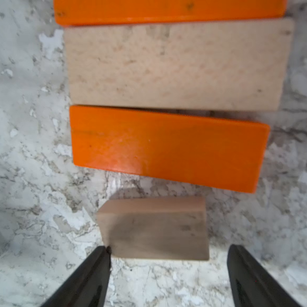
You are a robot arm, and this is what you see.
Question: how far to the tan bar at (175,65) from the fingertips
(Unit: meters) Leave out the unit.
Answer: 0.088

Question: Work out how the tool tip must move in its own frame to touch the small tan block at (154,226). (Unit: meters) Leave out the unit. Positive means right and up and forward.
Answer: [-0.006, +0.018, +0.003]

